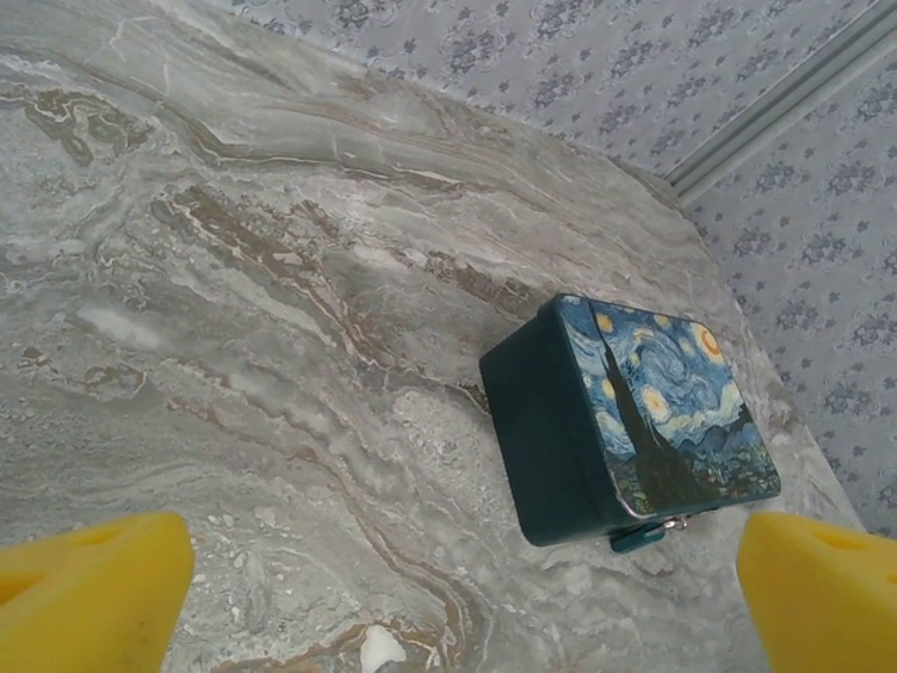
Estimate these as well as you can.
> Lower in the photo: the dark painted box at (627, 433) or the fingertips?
The fingertips.
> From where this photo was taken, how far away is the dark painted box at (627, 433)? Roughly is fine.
29 cm.
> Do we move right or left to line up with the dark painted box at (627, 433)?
Right.
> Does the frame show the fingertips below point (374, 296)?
Yes.
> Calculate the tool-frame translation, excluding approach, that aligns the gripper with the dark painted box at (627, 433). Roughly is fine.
Right 9 cm, down 10 cm.
